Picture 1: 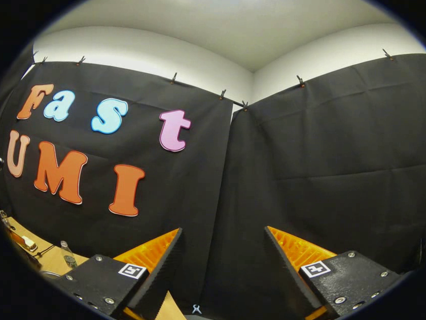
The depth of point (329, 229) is 38 centimeters.
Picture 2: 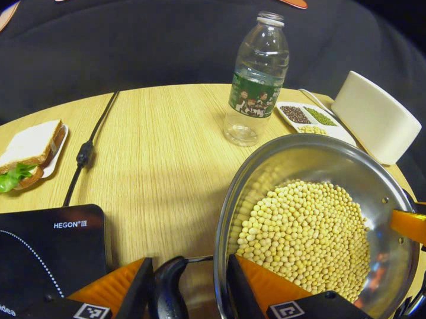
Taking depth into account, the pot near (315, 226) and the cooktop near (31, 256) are 26 centimeters apart.
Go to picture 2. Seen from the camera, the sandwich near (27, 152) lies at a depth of 15 centimeters.
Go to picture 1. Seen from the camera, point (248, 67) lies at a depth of 219 centimeters.
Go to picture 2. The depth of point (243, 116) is 23 centimeters.
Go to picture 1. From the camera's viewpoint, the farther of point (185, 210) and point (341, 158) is point (185, 210).
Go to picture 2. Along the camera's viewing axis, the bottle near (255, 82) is 19 centimeters out.
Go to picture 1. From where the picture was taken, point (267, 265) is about 52 centimeters away.
